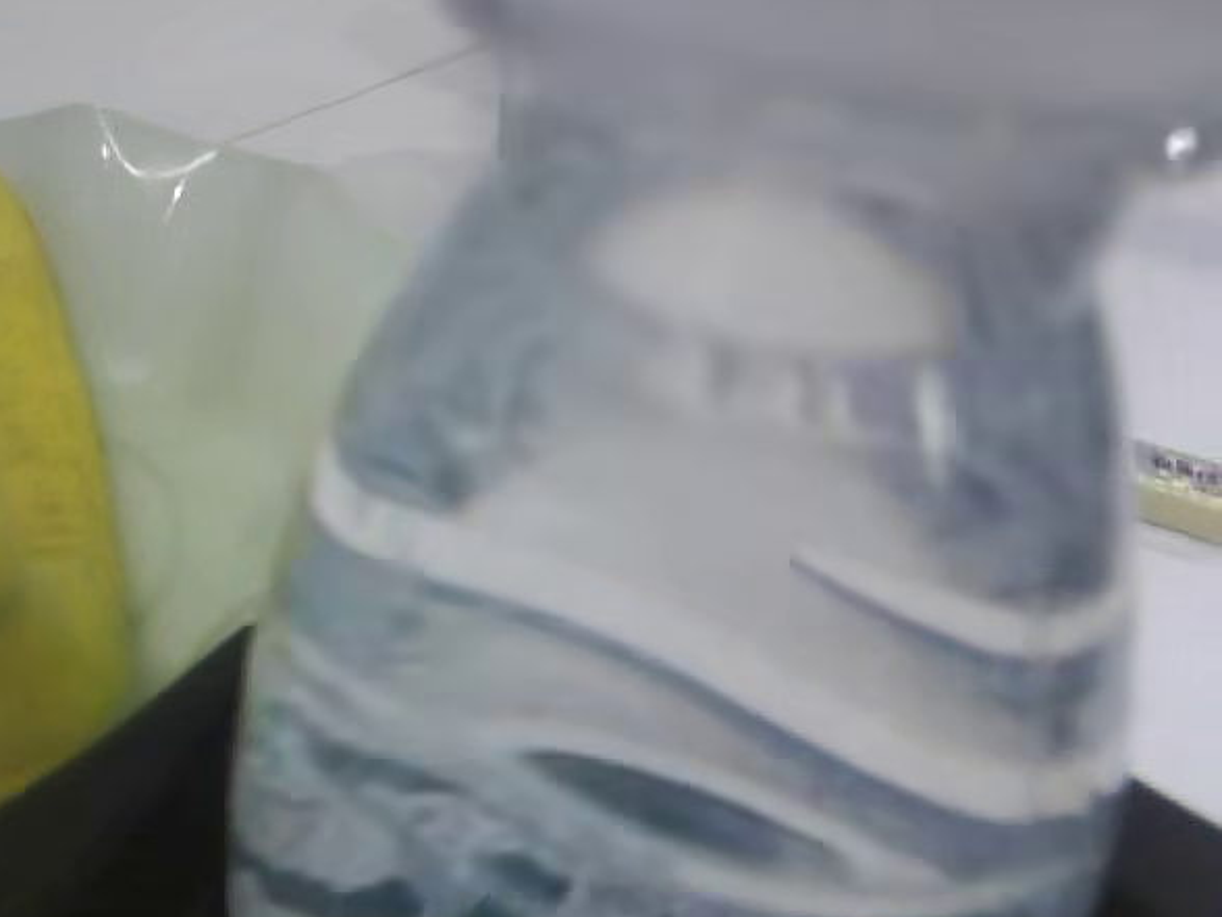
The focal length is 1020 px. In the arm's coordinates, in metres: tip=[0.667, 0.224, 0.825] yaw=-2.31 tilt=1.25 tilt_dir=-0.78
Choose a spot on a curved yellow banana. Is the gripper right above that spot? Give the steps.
Curved yellow banana: pixel (9, 626)
Spot straight below the gripper: below the picture
Gap right in the picture ≈ -0.075 m
Gap up in the picture ≈ 0.018 m
Picture right, in the arm's axes = (cos(yaw), sin(yaw)) = (cos(-2.31), sin(-2.31)) = (-0.674, -0.739)
Picture up, in the arm's axes = (-sin(yaw), cos(yaw)) = (0.739, -0.674)
Move = gap right * picture right + gap up * picture up = -0.075 * (-0.674, -0.739) + 0.018 * (0.739, -0.674) = (0.064, 0.043) m
Goal = tip + move = (0.667, 0.224) + (0.064, 0.043) = (0.731, 0.267) m
Length of the move = sqrt(0.064^2 + 0.043^2) = 0.077 m
Lined up (within 0.02 m)? 0.077 >= 0.02, so no
